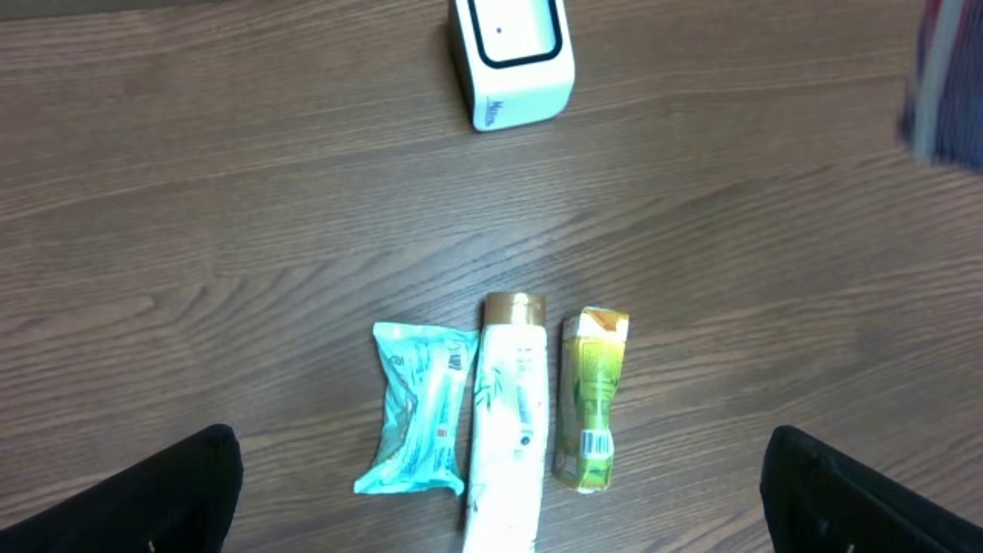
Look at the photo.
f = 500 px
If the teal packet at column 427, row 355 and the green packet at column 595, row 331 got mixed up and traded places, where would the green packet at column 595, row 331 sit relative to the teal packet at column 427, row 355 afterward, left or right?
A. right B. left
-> B
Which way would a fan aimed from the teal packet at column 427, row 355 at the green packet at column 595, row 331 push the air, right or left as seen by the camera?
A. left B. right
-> B
